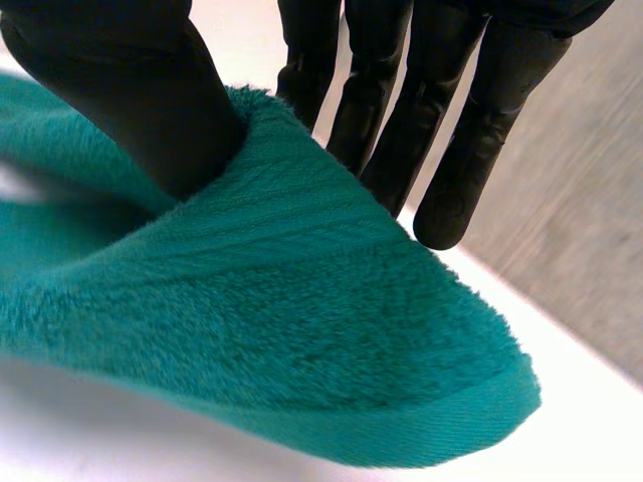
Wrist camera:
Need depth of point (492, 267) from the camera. 65.3 cm
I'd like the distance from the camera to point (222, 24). 70.6 cm
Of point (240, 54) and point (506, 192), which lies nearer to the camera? point (506, 192)
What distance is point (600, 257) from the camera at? 54.8 cm
